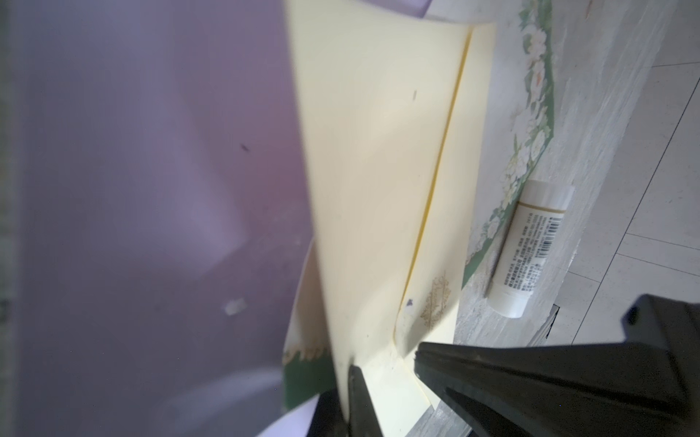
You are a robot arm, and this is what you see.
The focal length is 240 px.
Measure longest side of the white glue stick.
A: 65 mm
B: 97 mm
B
The white glue stick width?
A: 9 mm
B: 30 mm
C: 20 mm
D: 14 mm
B
